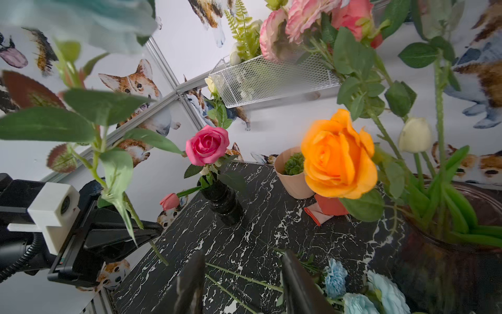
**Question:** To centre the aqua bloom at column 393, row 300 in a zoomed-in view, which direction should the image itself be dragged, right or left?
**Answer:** Left.

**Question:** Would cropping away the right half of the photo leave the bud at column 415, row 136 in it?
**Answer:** No.

